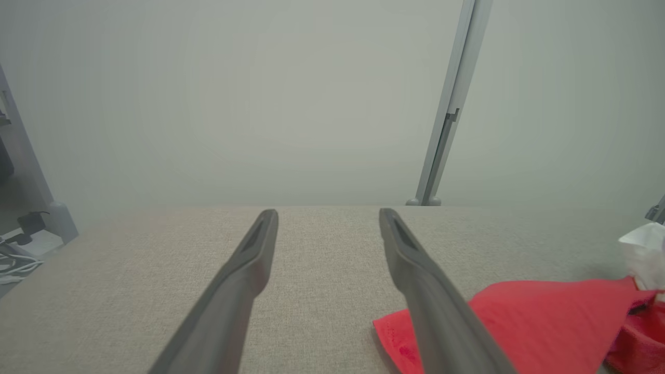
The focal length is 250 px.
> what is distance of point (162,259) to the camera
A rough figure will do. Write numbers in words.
eleven inches
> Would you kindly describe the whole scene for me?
Two grey gripper fingers reach over a pale, speckled tabletop. A red cloth lies at the lower right with something white near it, and some white cables are visible at the far left. Behind the table is a plain, pale wall or panel with a slanted grey metal post in front of it.
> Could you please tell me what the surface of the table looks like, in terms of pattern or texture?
Finely speckled beige-grey
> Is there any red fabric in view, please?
Yes, there is.
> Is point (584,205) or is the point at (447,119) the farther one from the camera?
point (584,205)
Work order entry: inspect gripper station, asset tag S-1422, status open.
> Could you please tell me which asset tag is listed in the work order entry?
The asset tag listed is S-1422.
